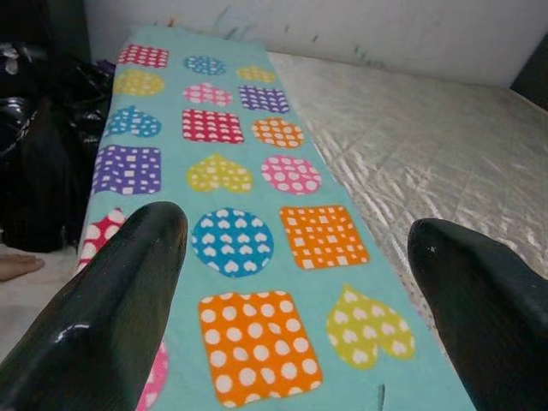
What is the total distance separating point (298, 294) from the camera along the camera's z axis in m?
0.495

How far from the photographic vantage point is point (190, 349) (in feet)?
1.314

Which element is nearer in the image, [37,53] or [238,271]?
[238,271]

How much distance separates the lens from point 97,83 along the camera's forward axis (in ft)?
2.712

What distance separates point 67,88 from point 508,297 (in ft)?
3.179

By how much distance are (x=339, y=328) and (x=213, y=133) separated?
0.485 meters

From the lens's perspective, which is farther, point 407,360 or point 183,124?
point 183,124

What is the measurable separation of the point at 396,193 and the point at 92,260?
2.454 feet

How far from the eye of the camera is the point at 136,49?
97.1cm

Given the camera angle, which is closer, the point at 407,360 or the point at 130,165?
the point at 407,360

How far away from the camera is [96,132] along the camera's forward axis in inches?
32.35

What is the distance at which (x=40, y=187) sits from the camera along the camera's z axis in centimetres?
76.0

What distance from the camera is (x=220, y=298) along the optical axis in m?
0.459

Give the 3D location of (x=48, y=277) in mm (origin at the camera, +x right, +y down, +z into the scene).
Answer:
(-567, 178, 849)

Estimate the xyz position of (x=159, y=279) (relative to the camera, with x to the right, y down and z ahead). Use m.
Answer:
(-0.027, 0.017, 0.078)

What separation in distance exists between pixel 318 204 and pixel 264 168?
0.136m

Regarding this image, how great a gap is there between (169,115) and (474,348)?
2.567 ft

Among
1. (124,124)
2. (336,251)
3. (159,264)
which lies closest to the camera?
(159,264)

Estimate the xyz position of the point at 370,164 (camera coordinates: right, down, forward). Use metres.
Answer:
(0.214, -0.095, 0.822)

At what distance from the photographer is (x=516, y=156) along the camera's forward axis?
1.072 meters

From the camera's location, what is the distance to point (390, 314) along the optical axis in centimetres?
50.5

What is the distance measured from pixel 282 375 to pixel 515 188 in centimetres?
81.8

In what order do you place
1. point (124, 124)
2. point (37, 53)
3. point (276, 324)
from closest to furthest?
point (276, 324) < point (124, 124) < point (37, 53)
